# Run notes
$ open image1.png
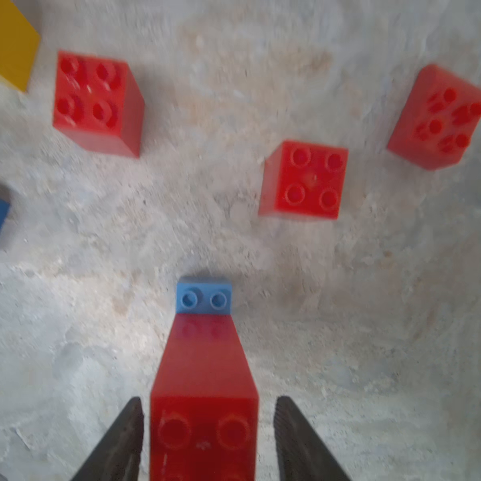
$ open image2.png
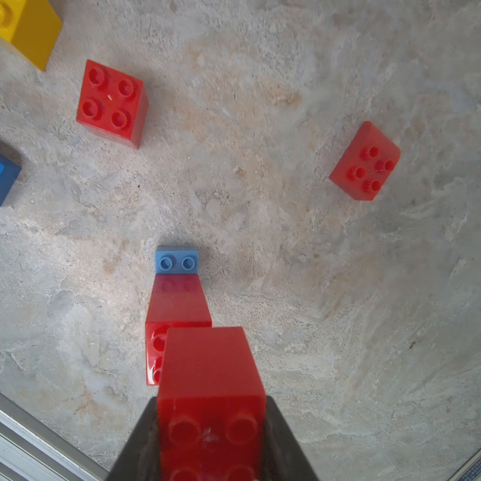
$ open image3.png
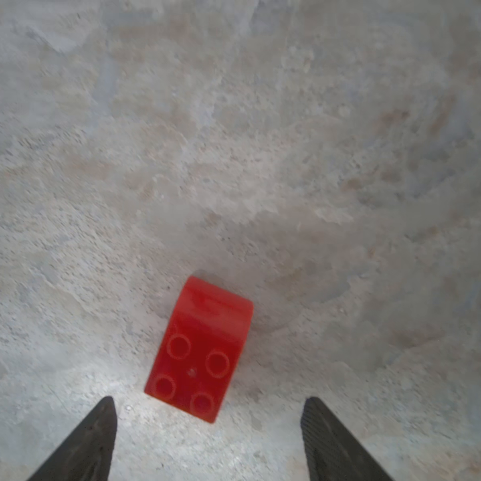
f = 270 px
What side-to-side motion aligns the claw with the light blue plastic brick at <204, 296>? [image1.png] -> 0.5 centimetres left
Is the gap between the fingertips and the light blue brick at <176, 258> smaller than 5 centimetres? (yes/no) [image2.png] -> no
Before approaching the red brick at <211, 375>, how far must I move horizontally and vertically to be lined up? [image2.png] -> 0.0 centimetres left; 1.8 centimetres up
